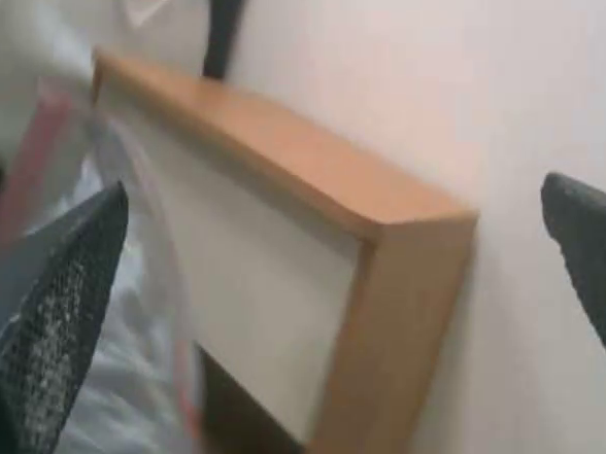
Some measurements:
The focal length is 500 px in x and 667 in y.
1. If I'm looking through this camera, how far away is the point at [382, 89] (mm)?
Close to 724 mm.
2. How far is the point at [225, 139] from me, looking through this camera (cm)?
About 46 cm.
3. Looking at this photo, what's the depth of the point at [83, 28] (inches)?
18 in or so.
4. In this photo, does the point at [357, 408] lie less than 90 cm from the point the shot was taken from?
yes
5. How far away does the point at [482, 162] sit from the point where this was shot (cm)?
It's roughly 65 cm from the lens.
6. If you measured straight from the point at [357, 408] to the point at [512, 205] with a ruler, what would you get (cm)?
30 cm
